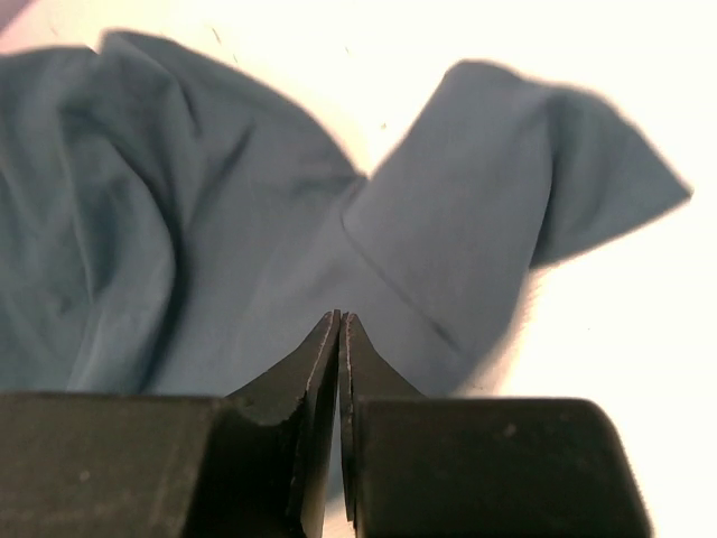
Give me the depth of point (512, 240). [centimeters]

roughly 22.5 centimeters

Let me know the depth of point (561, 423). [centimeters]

roughly 3.4 centimeters

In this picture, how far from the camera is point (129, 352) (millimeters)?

roughly 290 millimeters

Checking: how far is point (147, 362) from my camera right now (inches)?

roughly 11.5 inches

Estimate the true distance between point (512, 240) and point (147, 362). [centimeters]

roughly 24.3 centimeters

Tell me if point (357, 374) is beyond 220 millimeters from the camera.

no

